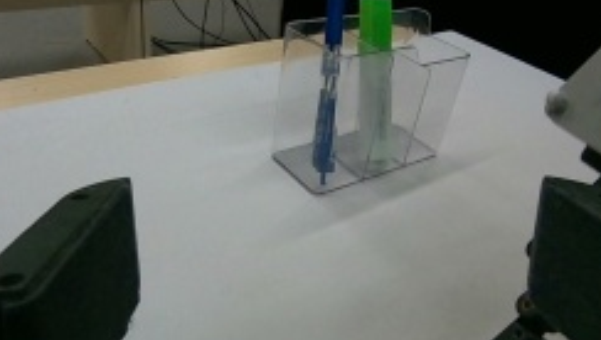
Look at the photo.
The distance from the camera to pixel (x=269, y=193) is 361 millimeters.
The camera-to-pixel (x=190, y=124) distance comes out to 425 millimeters.
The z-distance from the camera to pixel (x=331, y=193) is 370 millimeters.
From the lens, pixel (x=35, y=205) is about 320 millimeters away.
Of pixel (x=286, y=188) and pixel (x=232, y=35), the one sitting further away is pixel (x=232, y=35).
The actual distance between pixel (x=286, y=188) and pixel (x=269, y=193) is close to 14 millimeters.
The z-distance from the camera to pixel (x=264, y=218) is 338 millimeters.
